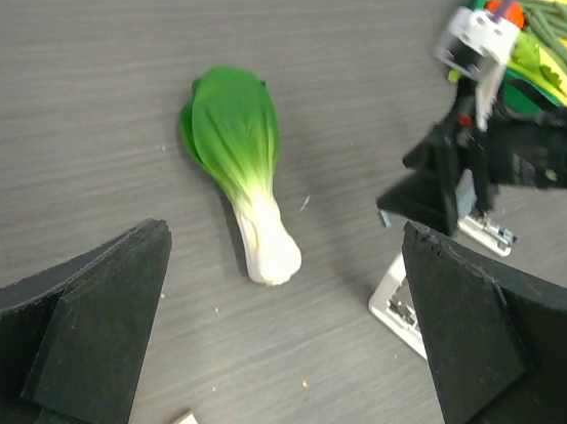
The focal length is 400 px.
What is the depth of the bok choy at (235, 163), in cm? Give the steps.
Physical size ≈ 23.2 cm
Endpoints: (218, 66), (256, 281)
Size in the image = √((256 - 218)² + (281 - 66)²) = 218 px
Depth = focal length × physical size / size in the image = 400 × 23.2 / 218 = 42.6 cm
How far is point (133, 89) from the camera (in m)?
0.47
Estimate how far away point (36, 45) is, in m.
0.45
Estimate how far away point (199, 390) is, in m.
0.38
